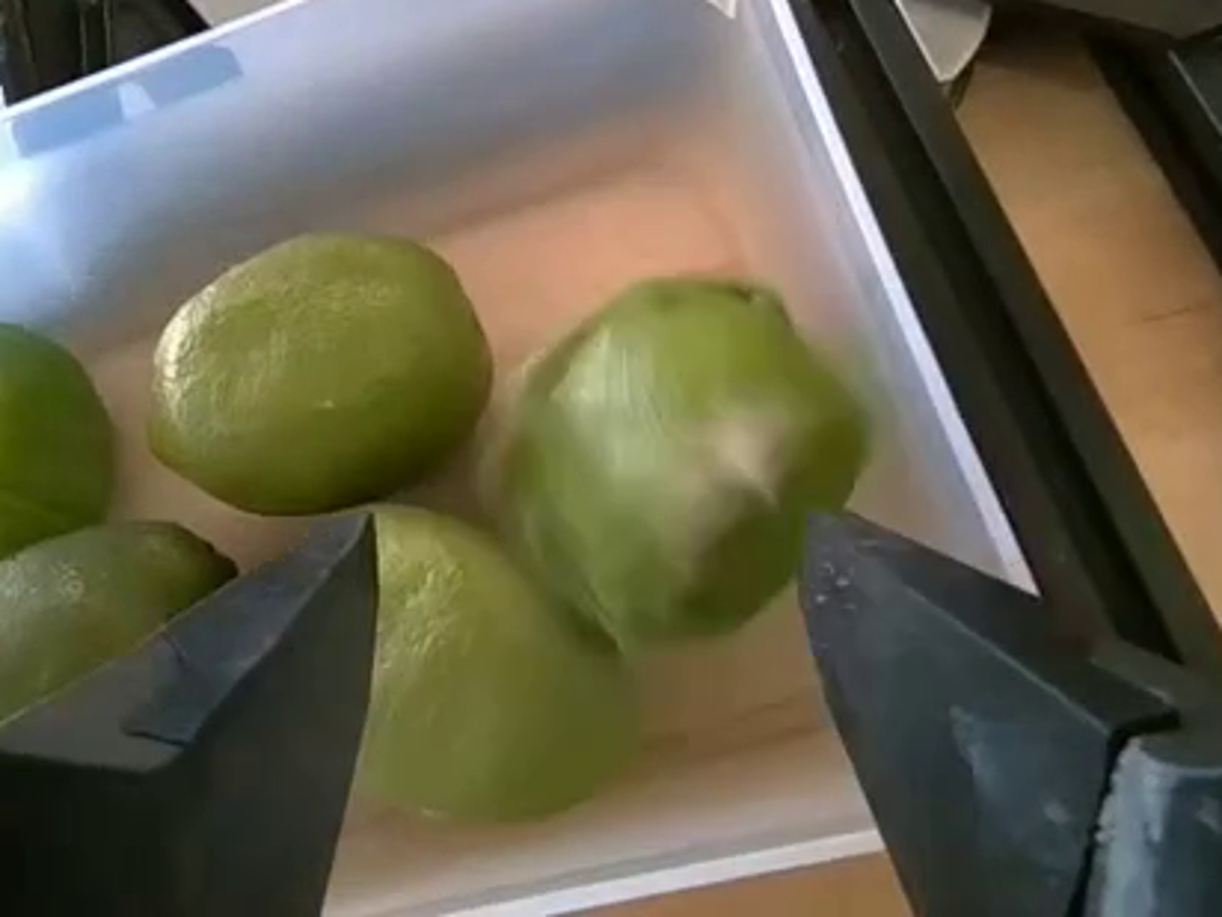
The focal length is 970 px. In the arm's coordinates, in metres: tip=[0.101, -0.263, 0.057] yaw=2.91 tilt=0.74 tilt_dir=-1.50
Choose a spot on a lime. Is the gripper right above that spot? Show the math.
Lime: at (683, 455)
Where the gripper would land: (637, 575)
Gap right in the image: about 0.008 m
Gap up in the image: about 0.014 m
Image right, in the arm's axes = (cos(yaw), sin(yaw)) = (cos(2.91), sin(2.91)) = (-0.973, 0.230)
Image up, in the arm's axes = (-sin(yaw), cos(yaw)) = (-0.230, -0.973)
Move = gap right * image right + gap up * image up = 0.008 * (-0.973, 0.230) + 0.014 * (-0.230, -0.973) = (-0.011, -0.012) m
New position = tip + move = (0.101, -0.263) + (-0.011, -0.012) = (0.090, -0.275) m
Distance to move = sqrt((-0.011)^2 + (-0.012)^2) = 0.016 m
Lined up (within 0.02 m)? 0.016 < 0.02, so yes
